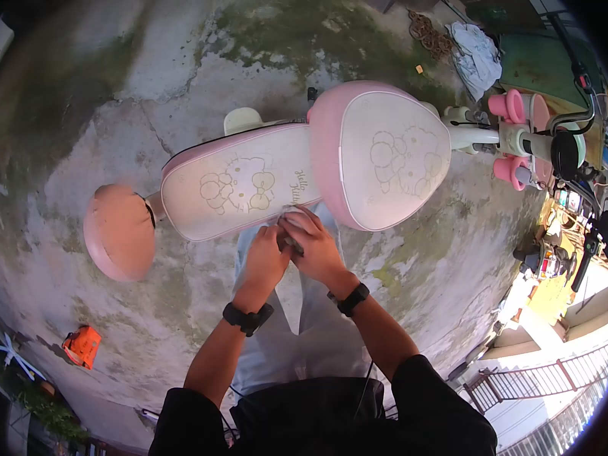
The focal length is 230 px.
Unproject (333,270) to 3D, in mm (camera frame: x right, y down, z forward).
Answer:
(51, 73, 399)

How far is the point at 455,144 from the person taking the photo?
2.848 feet

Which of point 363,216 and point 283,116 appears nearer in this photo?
point 363,216

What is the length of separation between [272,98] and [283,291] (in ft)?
3.27

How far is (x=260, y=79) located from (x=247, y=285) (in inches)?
32.05

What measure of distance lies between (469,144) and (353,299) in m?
0.94

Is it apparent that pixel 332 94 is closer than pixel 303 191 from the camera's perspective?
Yes

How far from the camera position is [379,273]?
1.48m

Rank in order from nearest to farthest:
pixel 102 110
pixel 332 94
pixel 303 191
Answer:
1. pixel 332 94
2. pixel 303 191
3. pixel 102 110

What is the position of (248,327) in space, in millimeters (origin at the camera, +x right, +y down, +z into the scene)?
(-90, 163, 352)

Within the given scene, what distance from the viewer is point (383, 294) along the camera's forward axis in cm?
155.7

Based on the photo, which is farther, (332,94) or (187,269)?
(187,269)

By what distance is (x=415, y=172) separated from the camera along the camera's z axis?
366 millimetres

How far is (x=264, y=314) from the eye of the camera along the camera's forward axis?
38.6 centimetres

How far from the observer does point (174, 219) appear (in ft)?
1.26

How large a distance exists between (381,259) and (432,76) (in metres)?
1.15

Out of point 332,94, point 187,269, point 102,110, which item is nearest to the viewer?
point 332,94

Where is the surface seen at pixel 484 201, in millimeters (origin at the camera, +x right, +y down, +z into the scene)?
(1517, -223, 1521)

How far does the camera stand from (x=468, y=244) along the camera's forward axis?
170.5 centimetres

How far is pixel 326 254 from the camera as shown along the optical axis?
15.81 inches

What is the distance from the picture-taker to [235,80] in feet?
2.51

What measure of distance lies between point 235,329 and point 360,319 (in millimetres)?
200

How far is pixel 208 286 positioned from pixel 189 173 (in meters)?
0.95
